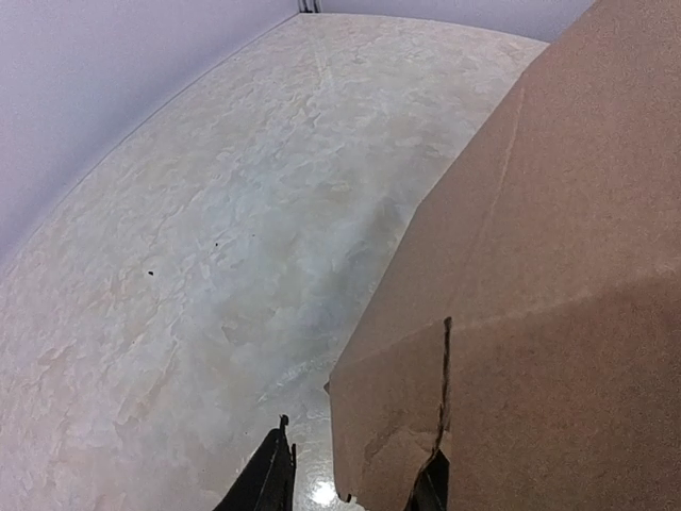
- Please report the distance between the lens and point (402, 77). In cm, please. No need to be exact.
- 40 cm.
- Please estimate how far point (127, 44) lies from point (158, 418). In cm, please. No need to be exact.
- Around 49 cm.
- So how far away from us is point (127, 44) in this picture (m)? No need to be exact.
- Close to 0.41 m.
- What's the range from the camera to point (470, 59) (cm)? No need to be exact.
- It's 41 cm away.
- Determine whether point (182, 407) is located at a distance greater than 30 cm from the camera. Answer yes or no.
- no
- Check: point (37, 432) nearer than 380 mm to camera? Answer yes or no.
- yes
